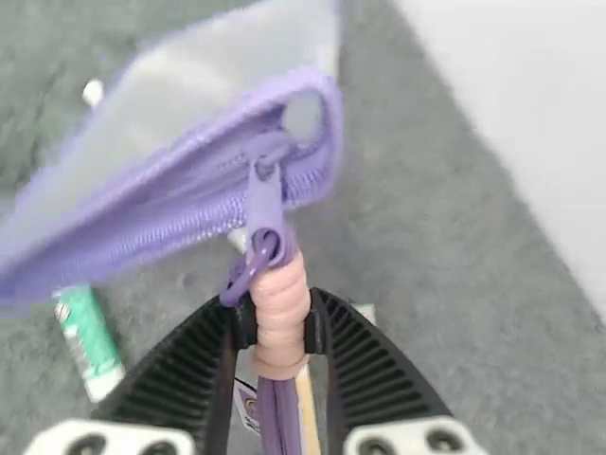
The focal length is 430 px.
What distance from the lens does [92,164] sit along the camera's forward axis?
9.67 inches

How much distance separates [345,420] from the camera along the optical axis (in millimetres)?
78

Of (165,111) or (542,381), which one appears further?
(542,381)

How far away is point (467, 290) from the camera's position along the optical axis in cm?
38.4

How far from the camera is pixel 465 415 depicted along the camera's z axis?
366 mm

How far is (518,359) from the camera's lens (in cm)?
40.4

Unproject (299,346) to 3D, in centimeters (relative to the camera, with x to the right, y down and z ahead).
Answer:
(-0.3, 3.2, 11.5)

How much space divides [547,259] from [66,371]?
1.406 ft

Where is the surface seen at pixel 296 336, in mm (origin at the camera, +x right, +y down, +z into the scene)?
(-4, 29, 114)

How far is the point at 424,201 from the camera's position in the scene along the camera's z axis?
14.60 inches

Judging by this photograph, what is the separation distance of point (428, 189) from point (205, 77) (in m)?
0.20

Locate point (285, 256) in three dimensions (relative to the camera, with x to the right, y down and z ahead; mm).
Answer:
(-7, 7, 105)

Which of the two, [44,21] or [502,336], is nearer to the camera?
[44,21]

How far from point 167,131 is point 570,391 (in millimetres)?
448

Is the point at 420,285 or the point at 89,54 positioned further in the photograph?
the point at 420,285

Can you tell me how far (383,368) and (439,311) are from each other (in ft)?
0.96

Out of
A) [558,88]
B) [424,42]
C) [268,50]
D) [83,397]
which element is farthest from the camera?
[424,42]

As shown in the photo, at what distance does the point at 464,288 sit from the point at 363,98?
0.619 feet

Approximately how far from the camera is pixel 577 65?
323 mm

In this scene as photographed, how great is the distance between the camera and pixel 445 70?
39.3cm

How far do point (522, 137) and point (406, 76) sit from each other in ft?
0.40

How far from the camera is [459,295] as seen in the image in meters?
0.38

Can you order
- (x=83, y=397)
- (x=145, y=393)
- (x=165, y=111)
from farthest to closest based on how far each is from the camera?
(x=165, y=111) > (x=83, y=397) > (x=145, y=393)
